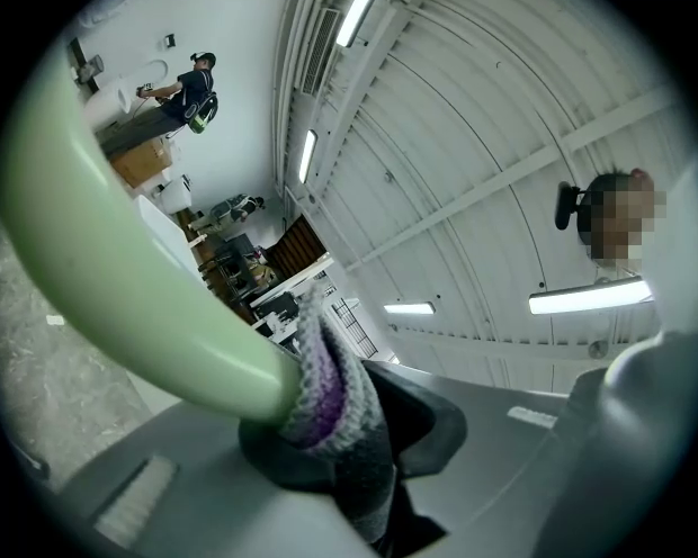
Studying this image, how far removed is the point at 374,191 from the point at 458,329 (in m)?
2.50

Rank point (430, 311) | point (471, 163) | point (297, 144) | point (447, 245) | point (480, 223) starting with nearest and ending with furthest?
point (471, 163)
point (480, 223)
point (447, 245)
point (430, 311)
point (297, 144)

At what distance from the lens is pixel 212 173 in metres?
2.54

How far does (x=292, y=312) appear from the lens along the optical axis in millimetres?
3661

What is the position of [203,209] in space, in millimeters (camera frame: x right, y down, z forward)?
(-3423, -1620, 3121)

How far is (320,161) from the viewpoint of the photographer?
265.7cm

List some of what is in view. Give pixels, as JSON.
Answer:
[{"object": "cloth", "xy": [328, 387]}]

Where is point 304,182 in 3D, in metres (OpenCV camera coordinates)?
(-0.839, -1.808, 2.894)

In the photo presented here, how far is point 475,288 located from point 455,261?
42.8 cm

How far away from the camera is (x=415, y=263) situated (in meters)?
2.43

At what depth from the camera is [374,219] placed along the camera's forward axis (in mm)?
2588

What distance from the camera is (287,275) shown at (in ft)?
15.99

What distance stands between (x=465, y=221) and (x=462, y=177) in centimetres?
44.7

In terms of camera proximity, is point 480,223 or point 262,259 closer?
point 480,223

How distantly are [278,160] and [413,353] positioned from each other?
5.62 m

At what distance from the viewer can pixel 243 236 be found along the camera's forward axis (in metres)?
3.37

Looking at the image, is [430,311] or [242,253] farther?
[242,253]

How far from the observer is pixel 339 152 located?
225.3cm
